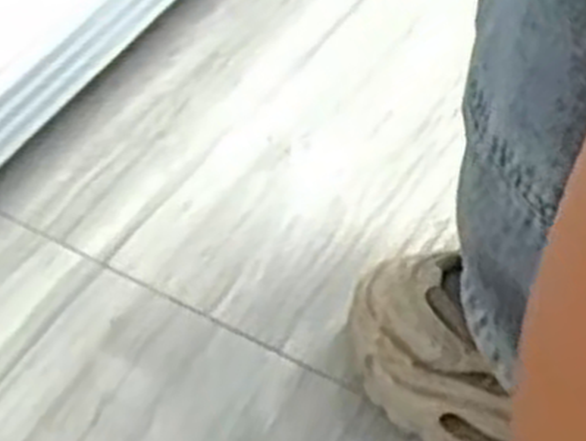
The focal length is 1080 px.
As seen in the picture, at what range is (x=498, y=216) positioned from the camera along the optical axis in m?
0.461

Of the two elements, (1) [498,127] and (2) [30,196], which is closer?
(1) [498,127]

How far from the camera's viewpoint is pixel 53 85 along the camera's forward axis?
24.34 inches

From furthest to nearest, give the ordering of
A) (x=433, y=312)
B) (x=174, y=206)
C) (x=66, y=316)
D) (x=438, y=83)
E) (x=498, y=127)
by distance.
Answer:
1. (x=438, y=83)
2. (x=174, y=206)
3. (x=66, y=316)
4. (x=433, y=312)
5. (x=498, y=127)

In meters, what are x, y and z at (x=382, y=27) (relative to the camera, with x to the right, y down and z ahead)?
(0.071, -0.153, 0.860)

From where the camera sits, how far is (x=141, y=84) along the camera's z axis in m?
0.785

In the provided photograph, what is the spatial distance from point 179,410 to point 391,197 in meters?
0.215

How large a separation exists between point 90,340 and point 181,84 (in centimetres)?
23.7

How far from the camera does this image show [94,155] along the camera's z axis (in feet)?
2.410

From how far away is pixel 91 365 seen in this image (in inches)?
24.67

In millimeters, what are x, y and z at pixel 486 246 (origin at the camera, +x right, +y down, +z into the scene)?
(83, 11, 476)

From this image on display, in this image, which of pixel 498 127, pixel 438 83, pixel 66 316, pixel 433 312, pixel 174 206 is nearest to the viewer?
pixel 498 127

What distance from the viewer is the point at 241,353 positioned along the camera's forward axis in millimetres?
638

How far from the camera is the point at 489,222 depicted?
0.469 m

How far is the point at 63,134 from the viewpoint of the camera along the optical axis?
0.736 metres

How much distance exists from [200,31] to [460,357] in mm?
377

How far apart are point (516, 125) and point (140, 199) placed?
349 mm

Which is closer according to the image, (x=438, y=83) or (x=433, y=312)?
(x=433, y=312)

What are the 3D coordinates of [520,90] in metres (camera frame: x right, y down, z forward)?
(0.085, -0.049, 0.413)

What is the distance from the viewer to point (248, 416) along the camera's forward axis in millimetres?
610

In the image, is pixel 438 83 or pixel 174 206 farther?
pixel 438 83

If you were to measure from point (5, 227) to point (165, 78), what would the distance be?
7.02 inches

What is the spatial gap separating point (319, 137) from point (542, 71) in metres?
0.371
